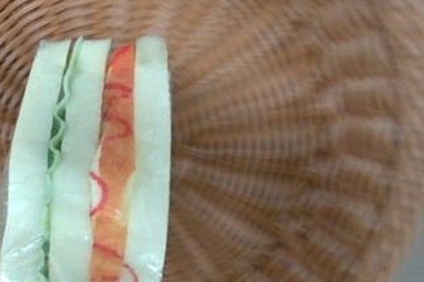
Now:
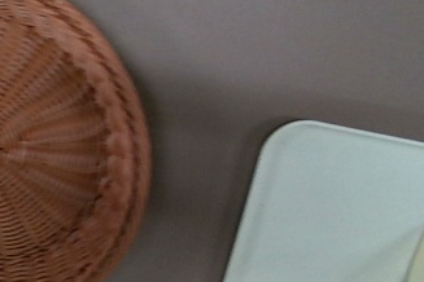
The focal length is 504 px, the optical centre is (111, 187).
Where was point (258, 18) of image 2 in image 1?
out of view
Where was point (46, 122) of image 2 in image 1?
[227, 121]
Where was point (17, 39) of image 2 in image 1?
out of view
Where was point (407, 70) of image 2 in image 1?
out of view
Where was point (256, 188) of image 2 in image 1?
out of view
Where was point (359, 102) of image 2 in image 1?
out of view
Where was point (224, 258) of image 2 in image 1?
out of view
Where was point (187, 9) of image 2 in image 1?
out of view
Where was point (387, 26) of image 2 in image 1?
out of view
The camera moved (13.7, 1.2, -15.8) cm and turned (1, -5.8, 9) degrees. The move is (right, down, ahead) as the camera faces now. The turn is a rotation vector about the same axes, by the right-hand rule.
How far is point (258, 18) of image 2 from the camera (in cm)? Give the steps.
In image 1: out of view, so can't triangulate
Depth by eye ≈ 37.9 cm
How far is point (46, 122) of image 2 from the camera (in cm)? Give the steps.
In image 1: (227, 121)
Lens distortion: small
With the camera's turn undone = (227, 121) rotated by (-1, 5.8, -9) degrees = (270, 106)
Disparity in x = 270 - 46 = 224 px
Pixels from centre = 270 - 111 = 159 px
Depth = (focal length × move right - pixels from centre × move ahead) / disparity = (504 × 13.7 - 159 × (-15.8)) / 224 = (6904.8 - (-2512.2)) / 224 = 9417 / 224 = 42.0 cm
